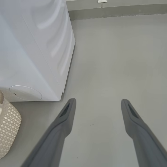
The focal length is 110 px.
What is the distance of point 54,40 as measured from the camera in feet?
1.332

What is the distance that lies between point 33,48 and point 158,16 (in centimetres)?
90.1

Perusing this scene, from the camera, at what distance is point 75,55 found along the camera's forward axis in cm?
62.7

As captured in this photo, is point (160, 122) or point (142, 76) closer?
point (160, 122)

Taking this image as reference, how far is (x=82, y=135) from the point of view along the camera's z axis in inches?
14.11

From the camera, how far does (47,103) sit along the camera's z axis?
0.466 metres

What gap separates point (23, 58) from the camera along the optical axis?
27.9 cm

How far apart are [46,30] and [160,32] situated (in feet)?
2.162

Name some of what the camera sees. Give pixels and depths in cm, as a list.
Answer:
- washing machine [16,46]: 25.4 cm
- basket [4,120]: 35.5 cm

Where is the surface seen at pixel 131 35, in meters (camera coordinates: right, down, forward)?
(0.292, -0.293, 0.665)

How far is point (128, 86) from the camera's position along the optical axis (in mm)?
441

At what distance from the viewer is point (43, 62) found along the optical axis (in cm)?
33.3

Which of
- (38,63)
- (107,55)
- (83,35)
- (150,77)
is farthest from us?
(83,35)

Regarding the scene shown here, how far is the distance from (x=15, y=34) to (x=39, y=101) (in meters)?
0.302

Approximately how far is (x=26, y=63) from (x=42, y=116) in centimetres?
22.5

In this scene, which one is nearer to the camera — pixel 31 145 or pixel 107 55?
pixel 31 145

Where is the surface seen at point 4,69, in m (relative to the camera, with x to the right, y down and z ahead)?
(-0.208, -0.037, 0.318)

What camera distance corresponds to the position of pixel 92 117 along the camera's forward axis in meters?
0.390
